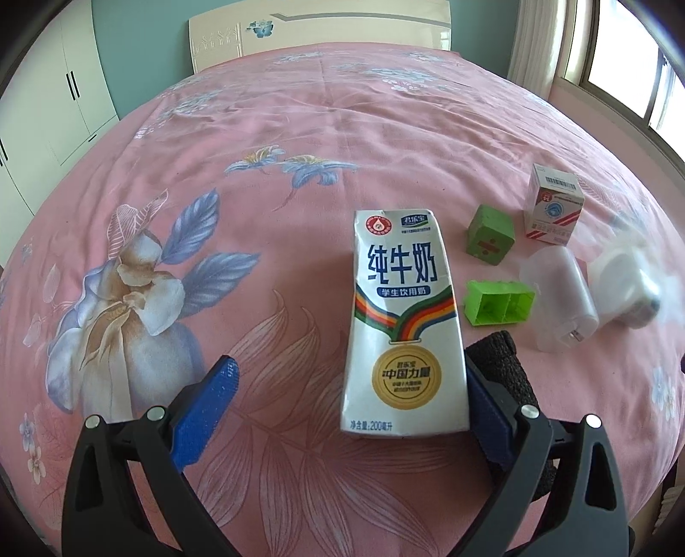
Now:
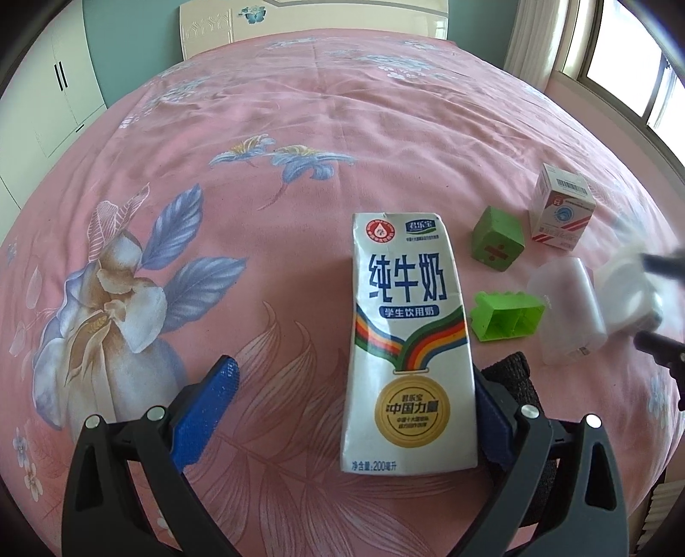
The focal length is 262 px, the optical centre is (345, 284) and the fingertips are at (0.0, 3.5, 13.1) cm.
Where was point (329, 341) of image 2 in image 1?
[332, 324]
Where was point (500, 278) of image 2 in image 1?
[493, 271]
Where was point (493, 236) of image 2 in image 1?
[484, 231]
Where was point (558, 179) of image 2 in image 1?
[548, 177]
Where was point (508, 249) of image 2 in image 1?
[499, 242]
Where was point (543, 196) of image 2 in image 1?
[534, 194]
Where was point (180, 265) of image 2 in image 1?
[197, 259]
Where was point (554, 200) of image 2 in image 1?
[543, 197]
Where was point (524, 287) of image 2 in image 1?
[516, 278]
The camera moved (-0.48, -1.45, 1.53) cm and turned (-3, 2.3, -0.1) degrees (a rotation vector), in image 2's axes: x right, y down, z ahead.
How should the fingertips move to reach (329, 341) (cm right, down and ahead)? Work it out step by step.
In image 1: (332, 324)
Lens distortion: small
Corrected for the turn = (332, 324) rotated by (3, -2.3, 0.1) degrees = (321, 310)
Parallax in y = 310 - 341 = -31 px
Pixels from centre = 310 - 284 = 26 px
Depth = (focal length * move down - pixels from centre * move ahead) / parallax = (262 * (-1.45) - 26 * 1.53) / (-31) = (-379.9 - 39.78) / (-31) = -419.68 / (-31) = 13.5 cm
Right of the camera = (x - centre x) * depth / focal length = (329 - 345) * 13.5 / 262 = -0.8 cm
Down from the camera = (y - centre y) * depth / focal length = (341 - 284) * 13.5 / 262 = 2.9 cm
Offset = (right, down, depth) - fingertips = (-0.8, 2.9, 13.5) - (0.0, 3.5, 13.1) = (-0.8, -0.6, 0.4) cm
Between the fingers? maybe
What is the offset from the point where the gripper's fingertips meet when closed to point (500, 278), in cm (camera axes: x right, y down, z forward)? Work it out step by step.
In image 1: (493, 271)
Lens distortion: large, but it has little effect on this depth
Corrected for the turn = (493, 271) rotated by (3, -2.3, 0.1) degrees = (480, 258)
Parallax in x = 480 - 500 = -20 px
Pixels from centre = 480 - 345 = 135 px
Depth = (focal length * move right - pixels from centre * move ahead) / parallax = (262 * (-0.48) - 135 * 1.53) / (-20) = (-125.76 - 206.55) / (-20) = -332.31 / (-20) = 16.6 cm
Right of the camera ≈ 11.2 cm
Down from the camera ≈ -0.4 cm
Offset = (right, down, depth) - fingertips = (11.2, -0.4, 16.6) - (0.0, 3.5, 13.1) = (11.2, -3.9, 3.5) cm
Between the fingers? no
